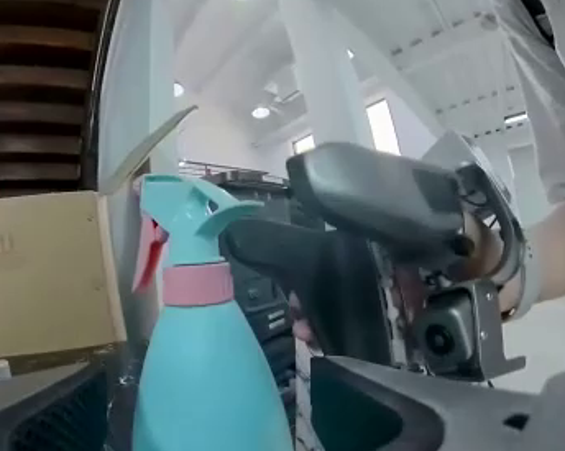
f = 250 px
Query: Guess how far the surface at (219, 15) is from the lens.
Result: Somewhere near 216.5 cm.
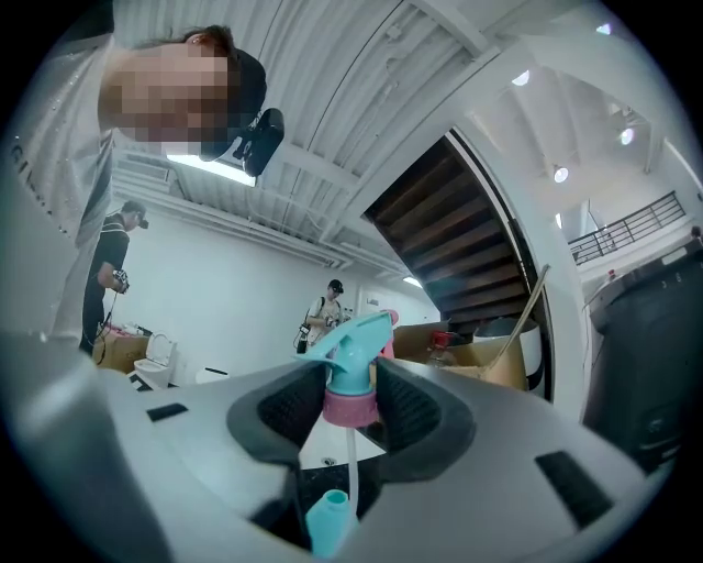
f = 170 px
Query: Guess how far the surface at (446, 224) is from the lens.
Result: Somewhere near 157.8 cm.
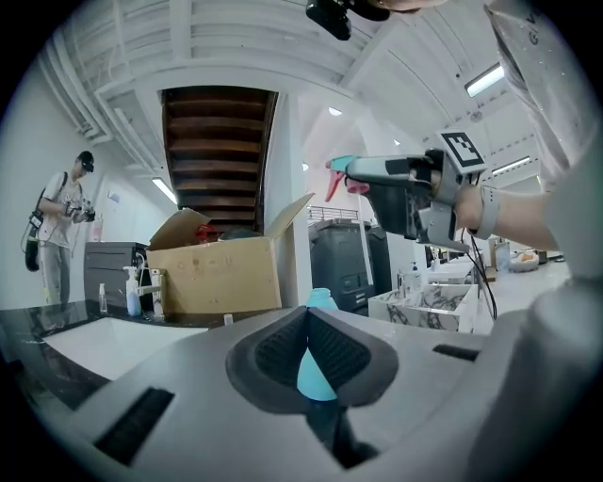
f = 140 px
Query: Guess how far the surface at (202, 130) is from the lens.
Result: Somewhere near 120.8 cm.
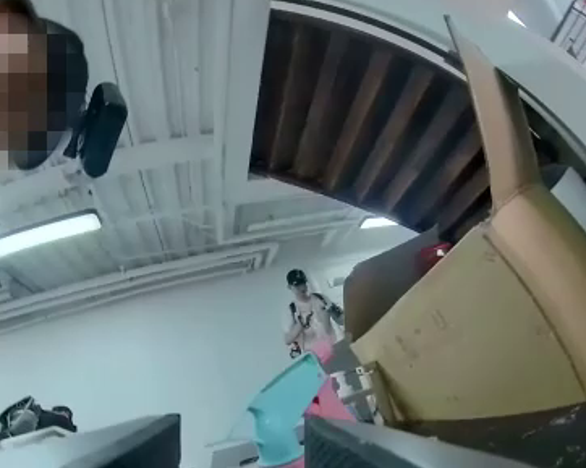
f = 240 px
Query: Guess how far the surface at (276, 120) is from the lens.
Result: Somewhere near 188.4 cm.
